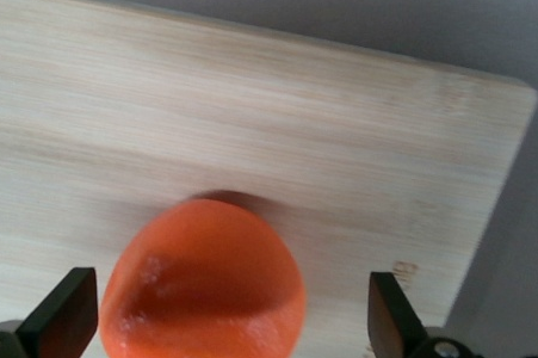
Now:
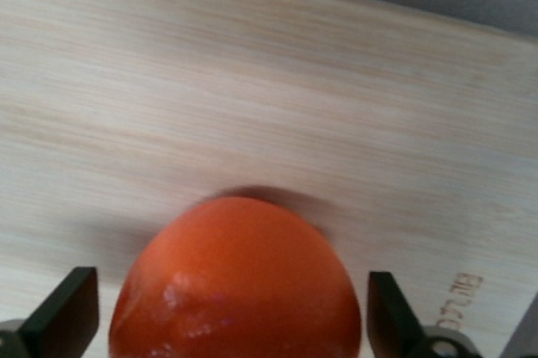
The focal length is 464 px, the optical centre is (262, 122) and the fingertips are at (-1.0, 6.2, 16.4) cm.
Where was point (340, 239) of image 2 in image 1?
[292, 234]
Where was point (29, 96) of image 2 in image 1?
[34, 121]
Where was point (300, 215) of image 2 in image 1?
[256, 214]
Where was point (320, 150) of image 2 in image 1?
[271, 160]
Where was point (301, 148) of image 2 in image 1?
[255, 158]
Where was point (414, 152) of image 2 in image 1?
[348, 159]
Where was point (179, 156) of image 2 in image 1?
[156, 167]
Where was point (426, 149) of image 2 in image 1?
[357, 157]
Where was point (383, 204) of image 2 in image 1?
[326, 203]
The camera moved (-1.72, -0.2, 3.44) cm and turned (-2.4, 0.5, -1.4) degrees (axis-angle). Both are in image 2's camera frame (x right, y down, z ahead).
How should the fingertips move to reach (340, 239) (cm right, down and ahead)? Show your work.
Same point in image 1: (292, 234)
Lens distortion: small
With the camera's turn undone = (292, 234) rotated by (2.4, -0.5, 1.4) degrees = (285, 214)
Disparity in x = 285 − 340 = -55 px
Pixels from centre = 285 − 262 = 23 px
Depth = (focal length × move right − pixels from centre × move ahead) ÷ disparity = (464 × (-1.72) − 23 × 3.44) ÷ (-55) = (-798.08 − 79.12) ÷ (-55) = -877.2 ÷ (-55) = 15.9 cm
Right of the camera = (x − centre x) × depth ÷ focal length = (340 − 262) × 15.9 ÷ 464 = 2.7 cm
Down from the camera = (y − centre y) × depth ÷ focal length = (239 − 122) × 15.9 ÷ 464 = 4.0 cm
Offset = (right, down, depth) − fingertips = (2.7, 4.0, 15.9) − (-1.0, 6.2, 16.4) = (3.7, -2.2, -0.5) cm
Between the fingers? no
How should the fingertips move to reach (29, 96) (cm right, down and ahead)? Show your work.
Same point in image 1: (34, 121)
Lens distortion: small
With the camera's turn undone = (34, 121) rotated by (2.4, -0.5, 1.4) degrees = (29, 96)
Disparity in x = 29 − 29 = 0 px, too small to triangulate
Depth by eye ≈ 14.8 cm
Right of the camera = (x − centre x) × depth ÷ focal length = (29 − 262) × 14.8 ÷ 464 = -7.4 cm
Down from the camera = (y − centre y) × depth ÷ focal length = (96 − 122) × 14.8 ÷ 464 = -0.8 cm
Offset = (right, down, depth) − fingertips = (-7.4, -0.8, 14.8) − (-1.0, 6.2, 16.4) = (-6.4, -7.0, -1.6) cm
Between the fingers? no
